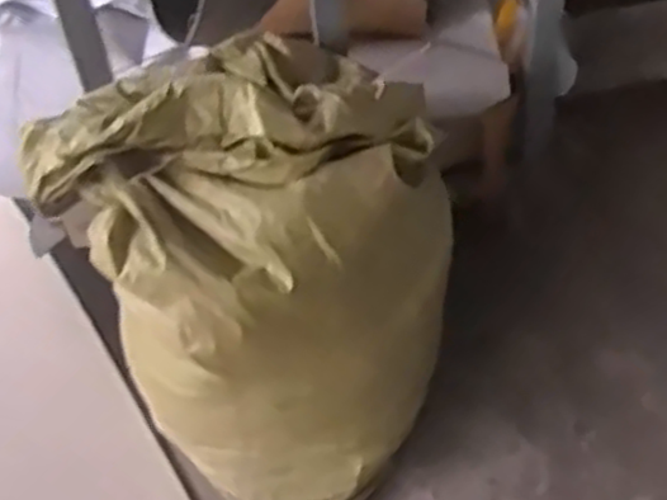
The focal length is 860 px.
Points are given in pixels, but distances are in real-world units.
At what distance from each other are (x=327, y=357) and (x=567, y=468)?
600 millimetres

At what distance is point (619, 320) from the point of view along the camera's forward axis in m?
1.919

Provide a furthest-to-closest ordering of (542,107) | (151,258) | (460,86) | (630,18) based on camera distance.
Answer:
1. (630,18)
2. (542,107)
3. (460,86)
4. (151,258)

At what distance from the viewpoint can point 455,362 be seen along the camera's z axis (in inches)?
78.14

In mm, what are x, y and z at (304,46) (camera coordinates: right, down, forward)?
(-52, -370, 1577)

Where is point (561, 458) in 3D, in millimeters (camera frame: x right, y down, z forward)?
(444, 407, 1675)

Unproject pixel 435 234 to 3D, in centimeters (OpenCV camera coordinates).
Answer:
(16.7, -2.6, 141.0)

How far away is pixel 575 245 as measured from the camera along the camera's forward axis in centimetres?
201.4

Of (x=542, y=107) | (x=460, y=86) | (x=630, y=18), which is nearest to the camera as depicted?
(x=460, y=86)

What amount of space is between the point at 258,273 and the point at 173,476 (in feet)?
2.192

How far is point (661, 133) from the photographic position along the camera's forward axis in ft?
7.624

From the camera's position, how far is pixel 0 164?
176.4 cm

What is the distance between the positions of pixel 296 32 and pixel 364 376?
2.198 feet

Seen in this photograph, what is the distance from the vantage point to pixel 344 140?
4.336 ft

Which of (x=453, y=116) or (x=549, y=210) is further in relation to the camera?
(x=549, y=210)

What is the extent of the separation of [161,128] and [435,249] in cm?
47.6

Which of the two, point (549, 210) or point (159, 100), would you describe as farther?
point (549, 210)

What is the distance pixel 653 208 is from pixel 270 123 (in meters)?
1.215

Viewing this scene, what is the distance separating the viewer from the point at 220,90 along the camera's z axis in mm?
1327

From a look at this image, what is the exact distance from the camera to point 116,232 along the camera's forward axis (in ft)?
4.327

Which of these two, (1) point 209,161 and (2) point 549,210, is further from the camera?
(2) point 549,210

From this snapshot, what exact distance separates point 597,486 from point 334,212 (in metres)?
0.797

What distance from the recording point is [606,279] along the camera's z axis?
1.979 m
